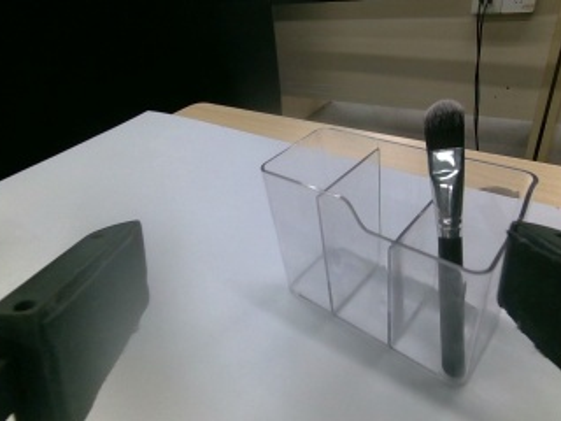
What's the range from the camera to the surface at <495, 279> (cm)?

Close to 15.7 cm.

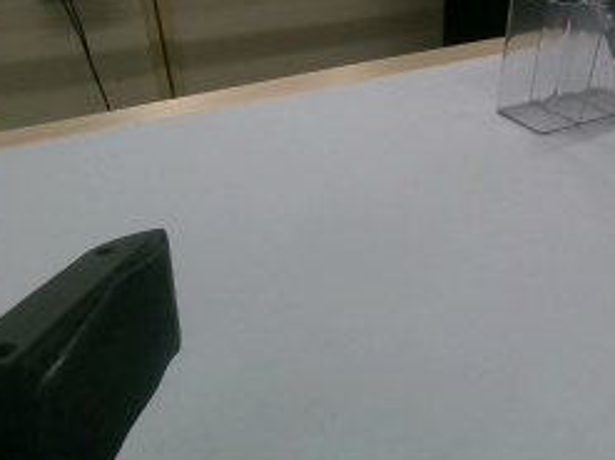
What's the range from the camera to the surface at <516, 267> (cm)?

Close to 28.0 cm.

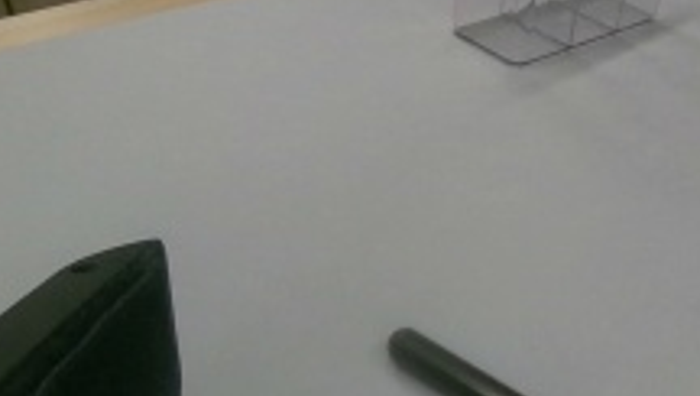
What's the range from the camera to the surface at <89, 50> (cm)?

Close to 40.1 cm.

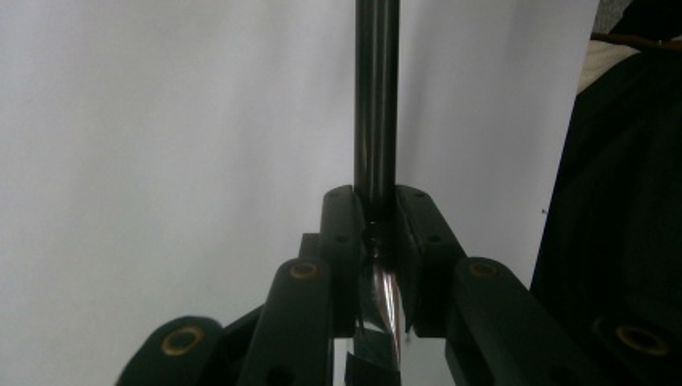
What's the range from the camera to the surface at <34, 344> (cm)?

Close to 16.4 cm.

